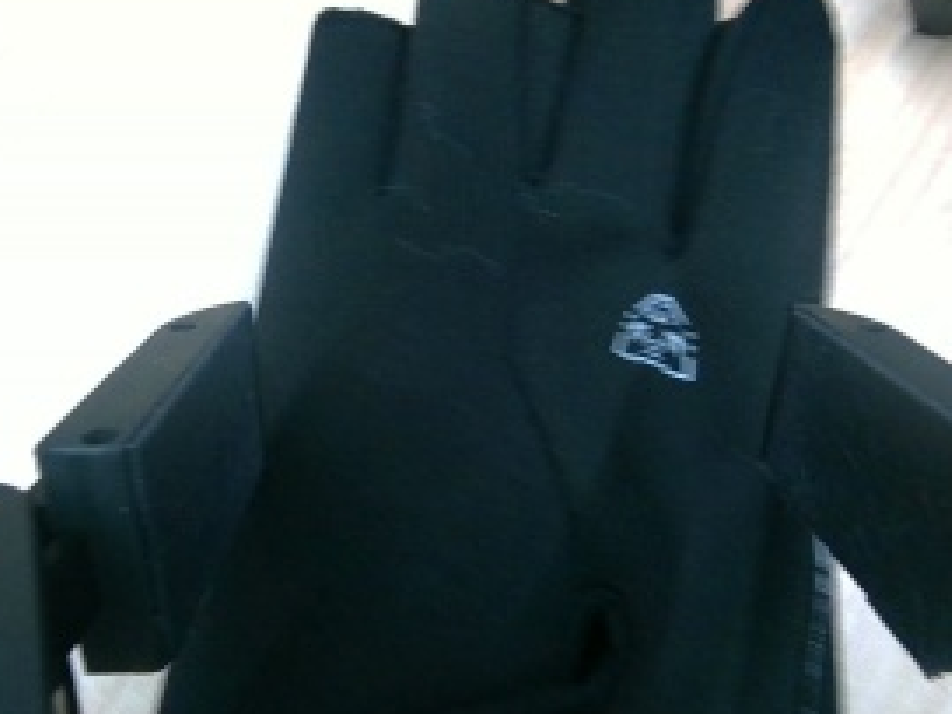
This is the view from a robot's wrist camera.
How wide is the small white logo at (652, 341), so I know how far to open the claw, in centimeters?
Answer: 1.5 cm
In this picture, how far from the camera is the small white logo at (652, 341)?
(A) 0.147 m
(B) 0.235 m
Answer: (A)
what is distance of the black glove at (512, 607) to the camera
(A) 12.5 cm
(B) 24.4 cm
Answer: (A)
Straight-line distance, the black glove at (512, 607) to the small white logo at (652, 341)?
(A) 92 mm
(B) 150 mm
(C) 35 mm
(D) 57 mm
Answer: (D)
